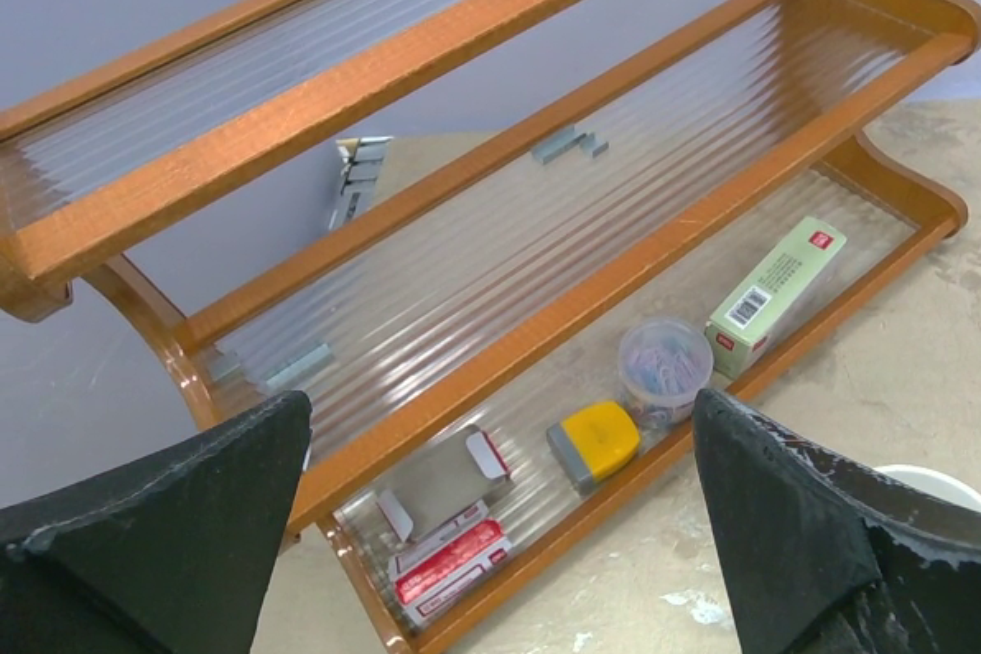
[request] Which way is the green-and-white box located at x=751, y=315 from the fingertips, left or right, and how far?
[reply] Right by 14.9 cm
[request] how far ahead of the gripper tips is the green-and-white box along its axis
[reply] ~18.6 cm
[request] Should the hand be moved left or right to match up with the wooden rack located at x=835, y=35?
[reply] Right
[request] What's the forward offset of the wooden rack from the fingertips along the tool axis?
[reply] ~32.8 cm
